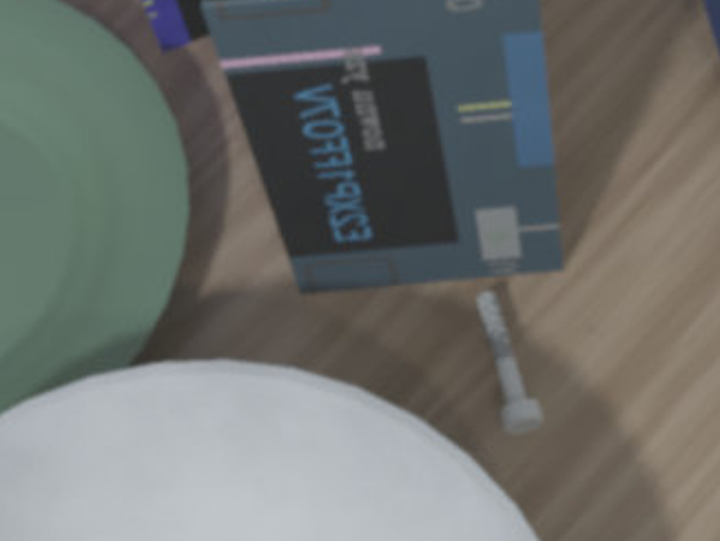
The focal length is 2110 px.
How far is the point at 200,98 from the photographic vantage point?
0.571 metres

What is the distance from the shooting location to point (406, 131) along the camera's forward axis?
470 mm

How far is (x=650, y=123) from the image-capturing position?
21.66 inches

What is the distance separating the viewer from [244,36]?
43.4 centimetres

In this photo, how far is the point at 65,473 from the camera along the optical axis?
0.499m

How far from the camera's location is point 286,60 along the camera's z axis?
0.443 metres
